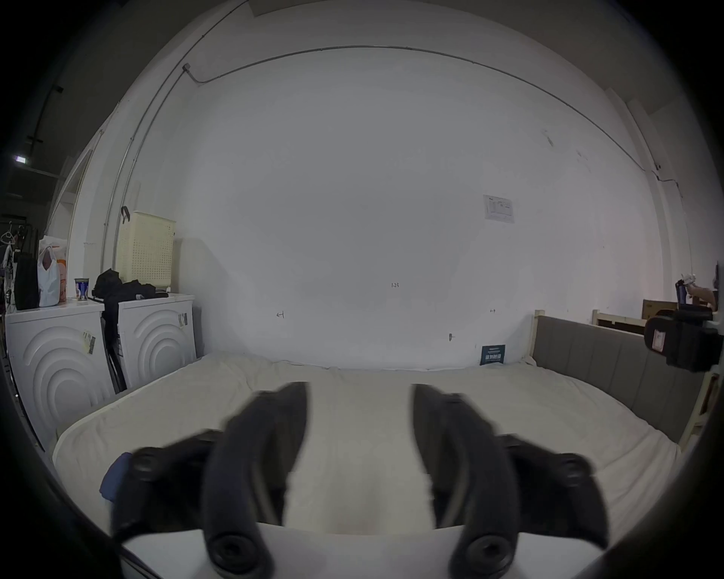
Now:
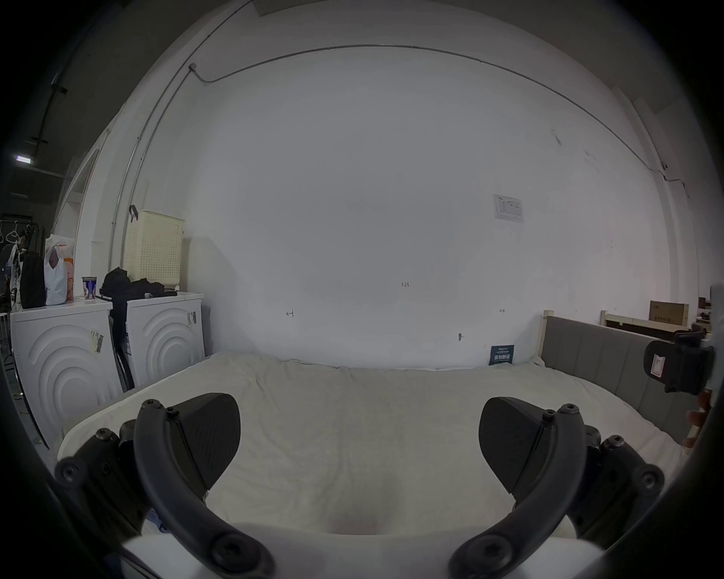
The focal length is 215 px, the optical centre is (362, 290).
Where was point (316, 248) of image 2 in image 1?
[306, 249]
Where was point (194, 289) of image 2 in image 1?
[185, 290]
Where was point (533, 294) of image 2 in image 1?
[524, 294]
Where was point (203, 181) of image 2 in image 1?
[194, 181]
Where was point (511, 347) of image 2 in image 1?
[502, 347]
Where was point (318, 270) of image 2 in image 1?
[308, 271]
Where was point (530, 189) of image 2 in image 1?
[521, 190]
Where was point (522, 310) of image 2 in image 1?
[513, 310]
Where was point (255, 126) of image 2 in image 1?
[247, 127]
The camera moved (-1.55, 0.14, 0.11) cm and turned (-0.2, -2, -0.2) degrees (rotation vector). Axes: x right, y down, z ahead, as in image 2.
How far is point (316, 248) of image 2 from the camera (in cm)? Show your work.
Same point in image 1: (306, 249)
Lens distortion: small
Corrected for the turn = (306, 249) rotated by (0.2, 2, 0.2) degrees = (314, 248)
Parallax in x = 314 - 316 = -2 px, too small to triangulate
Depth: about 118.1 cm
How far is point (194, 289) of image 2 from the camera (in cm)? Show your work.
Same point in image 1: (185, 290)
Lens distortion: too large to triangulate
Depth: about 125.3 cm
